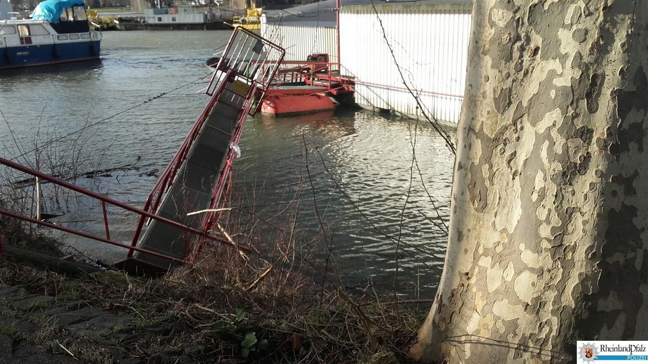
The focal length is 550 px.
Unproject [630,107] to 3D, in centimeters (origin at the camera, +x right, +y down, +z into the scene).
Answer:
(113, -27, 202)

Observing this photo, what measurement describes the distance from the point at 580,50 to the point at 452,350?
1476 mm

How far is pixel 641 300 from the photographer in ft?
7.17

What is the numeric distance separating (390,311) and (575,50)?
2.15 metres

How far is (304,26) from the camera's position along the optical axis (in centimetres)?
2452

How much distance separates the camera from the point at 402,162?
44.2 ft

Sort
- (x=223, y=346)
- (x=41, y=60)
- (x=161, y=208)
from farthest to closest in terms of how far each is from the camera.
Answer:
(x=41, y=60), (x=161, y=208), (x=223, y=346)

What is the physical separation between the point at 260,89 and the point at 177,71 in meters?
19.0

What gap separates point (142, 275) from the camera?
21.0 feet

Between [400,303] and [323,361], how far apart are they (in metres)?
1.31

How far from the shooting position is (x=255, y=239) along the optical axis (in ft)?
23.5

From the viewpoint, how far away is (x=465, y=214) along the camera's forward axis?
8.17 feet

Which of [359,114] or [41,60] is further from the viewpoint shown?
[41,60]

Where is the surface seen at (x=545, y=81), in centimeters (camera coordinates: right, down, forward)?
(85, -39, 211)

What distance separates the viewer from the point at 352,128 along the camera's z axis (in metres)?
17.5

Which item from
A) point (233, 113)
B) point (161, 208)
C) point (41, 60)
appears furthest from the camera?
point (41, 60)

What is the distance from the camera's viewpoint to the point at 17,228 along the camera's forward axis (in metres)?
6.73

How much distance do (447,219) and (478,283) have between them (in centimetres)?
713

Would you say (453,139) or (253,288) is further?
(453,139)

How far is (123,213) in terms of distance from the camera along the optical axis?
995cm

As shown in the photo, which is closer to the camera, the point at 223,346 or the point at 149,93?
the point at 223,346

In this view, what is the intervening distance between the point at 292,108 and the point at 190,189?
11.0 metres

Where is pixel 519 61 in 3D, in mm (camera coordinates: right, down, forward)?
(774, -476, 2176)
